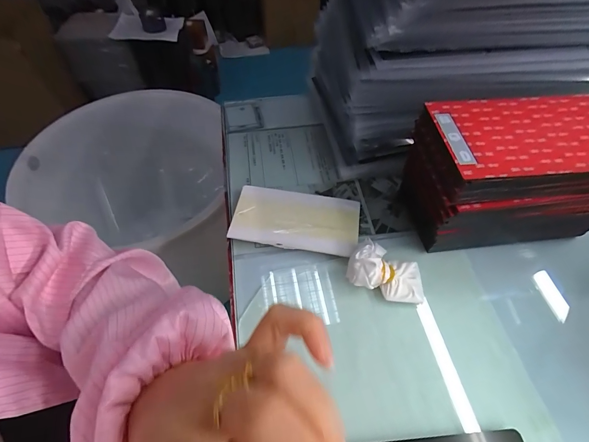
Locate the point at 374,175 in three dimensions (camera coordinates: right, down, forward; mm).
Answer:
(111, -63, 440)

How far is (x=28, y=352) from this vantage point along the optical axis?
0.806 ft

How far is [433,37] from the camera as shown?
300 mm

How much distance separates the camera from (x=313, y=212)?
1.268 ft

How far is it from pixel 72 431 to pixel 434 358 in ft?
0.943

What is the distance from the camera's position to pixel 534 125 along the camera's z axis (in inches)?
11.92

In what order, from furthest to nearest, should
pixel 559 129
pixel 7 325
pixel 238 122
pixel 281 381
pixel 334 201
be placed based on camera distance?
pixel 238 122 → pixel 334 201 → pixel 559 129 → pixel 7 325 → pixel 281 381

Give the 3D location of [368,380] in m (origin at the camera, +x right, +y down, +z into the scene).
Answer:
(0.069, 0.149, 0.297)

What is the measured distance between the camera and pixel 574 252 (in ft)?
1.332

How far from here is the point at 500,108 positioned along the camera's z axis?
0.314m

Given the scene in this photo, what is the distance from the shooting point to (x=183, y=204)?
41.66 inches

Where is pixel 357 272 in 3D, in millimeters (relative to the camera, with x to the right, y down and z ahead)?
(65, 53, 329)

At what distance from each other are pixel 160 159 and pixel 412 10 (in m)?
0.910

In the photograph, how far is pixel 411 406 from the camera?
0.284 meters

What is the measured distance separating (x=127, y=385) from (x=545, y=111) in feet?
1.363

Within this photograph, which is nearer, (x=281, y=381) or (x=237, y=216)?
(x=281, y=381)

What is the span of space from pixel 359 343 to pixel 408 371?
5.0cm

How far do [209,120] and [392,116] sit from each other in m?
0.647

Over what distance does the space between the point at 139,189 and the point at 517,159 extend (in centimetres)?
102.2

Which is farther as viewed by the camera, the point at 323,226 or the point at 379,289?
the point at 323,226

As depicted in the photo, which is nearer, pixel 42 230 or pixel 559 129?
pixel 42 230

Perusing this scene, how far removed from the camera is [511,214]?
1.055ft

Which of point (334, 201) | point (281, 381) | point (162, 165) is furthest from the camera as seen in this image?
point (162, 165)
